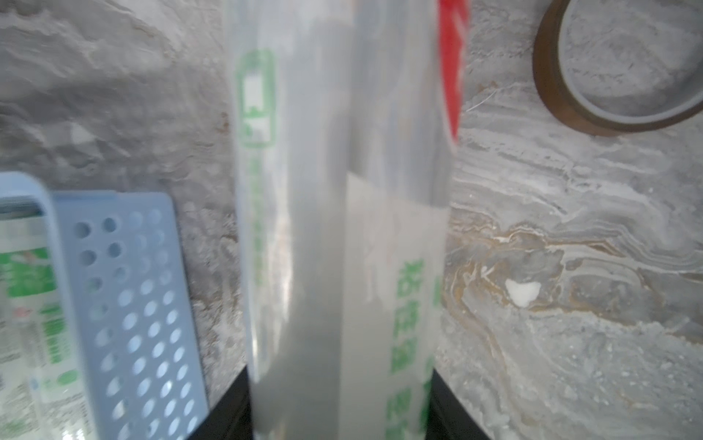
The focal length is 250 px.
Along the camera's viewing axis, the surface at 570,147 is 156 mm out.
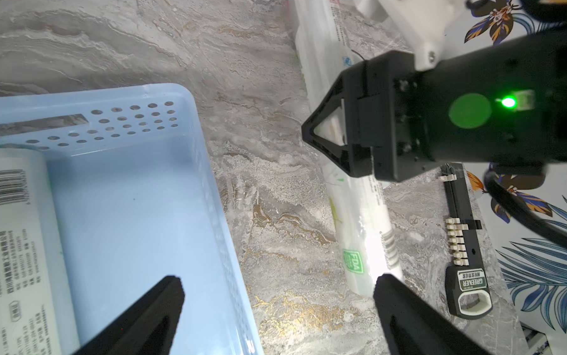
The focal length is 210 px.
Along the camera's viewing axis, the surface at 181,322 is 231 mm out.
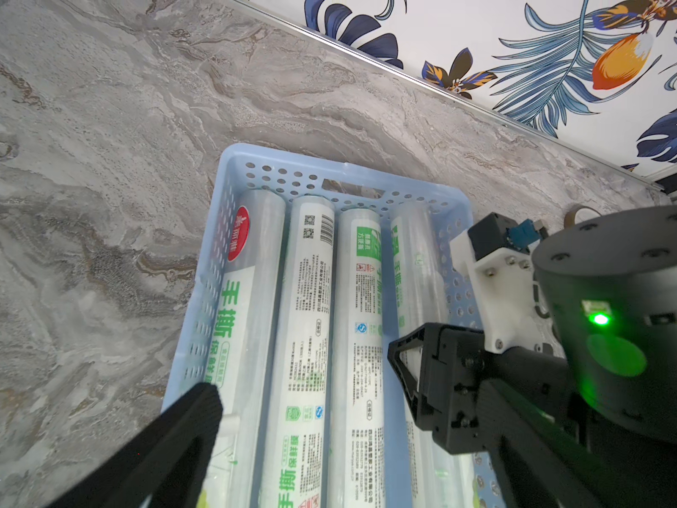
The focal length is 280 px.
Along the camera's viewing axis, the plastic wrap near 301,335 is 246 mm out.
